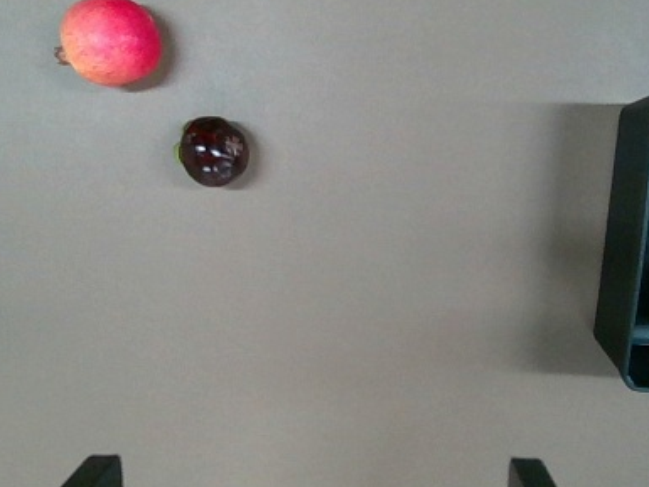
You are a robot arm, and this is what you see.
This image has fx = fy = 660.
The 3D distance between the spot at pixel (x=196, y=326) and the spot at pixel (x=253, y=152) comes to 7 in.
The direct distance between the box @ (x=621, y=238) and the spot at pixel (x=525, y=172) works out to 4 in.
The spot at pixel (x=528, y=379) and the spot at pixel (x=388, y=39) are 14 in apart.
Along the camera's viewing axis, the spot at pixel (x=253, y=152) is 24 in out.
